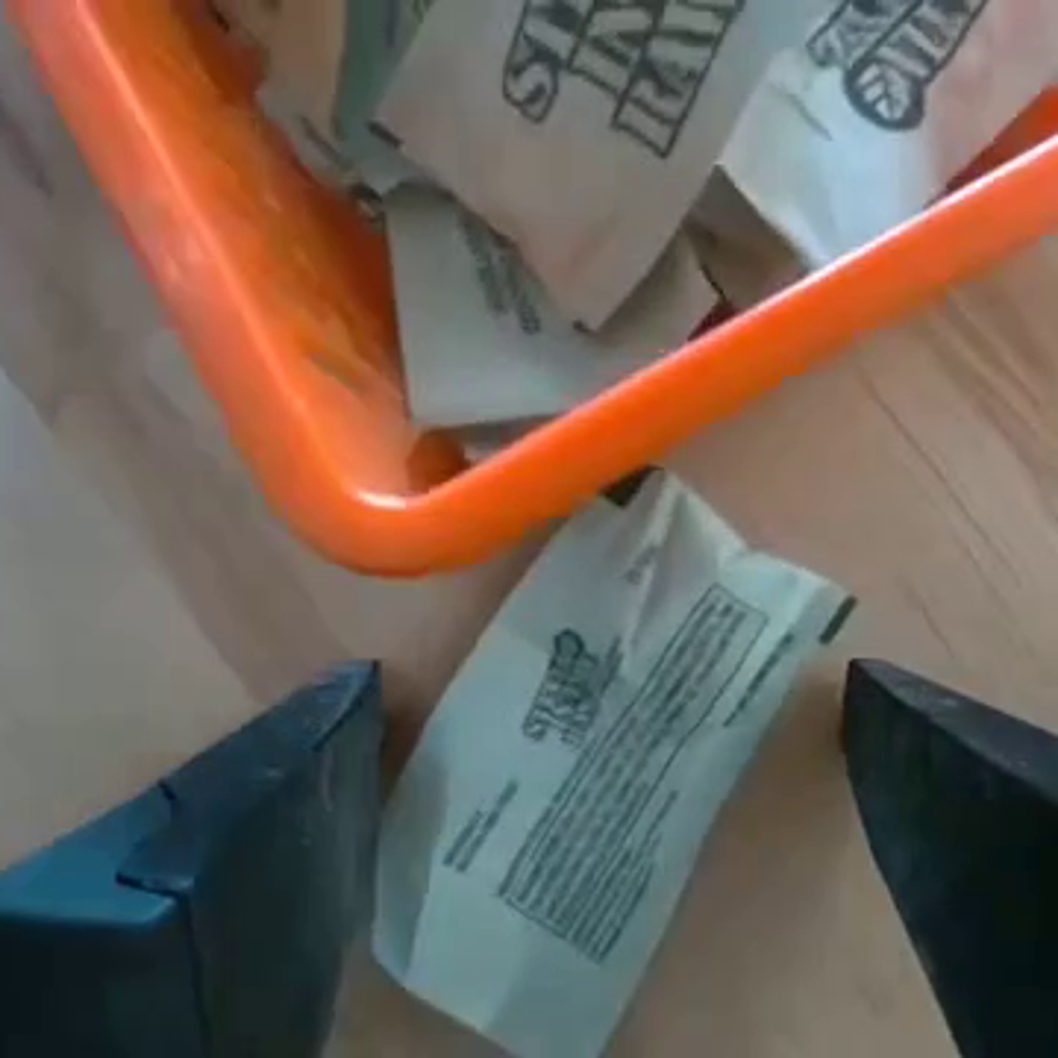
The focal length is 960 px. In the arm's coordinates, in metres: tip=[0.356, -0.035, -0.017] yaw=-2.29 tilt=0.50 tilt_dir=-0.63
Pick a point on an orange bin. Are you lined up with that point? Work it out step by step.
Orange bin: at (277, 354)
Spot straight below the gripper: (632, 695)
Offset right in the image ≈ -0.023 m
Offset up in the image ≈ 0.021 m
Image right, in the arm's axes = (cos(yaw), sin(yaw)) = (cos(-2.29), sin(-2.29)) = (-0.659, -0.752)
Image up, in the arm's axes = (-sin(yaw), cos(yaw)) = (0.752, -0.659)
Move = offset right · image right + offset up · image up = -0.023 · (-0.659, -0.752) + 0.021 · (0.752, -0.659) = (0.031, 0.003) m
Goal = tip + move = (0.356, -0.035) + (0.031, 0.003) = (0.387, -0.032) m
Length of the move = √(0.031² + 0.003²) = 0.031 m
Lined up (within 0.02 m)? 0.031 ≥ 0.02, so no
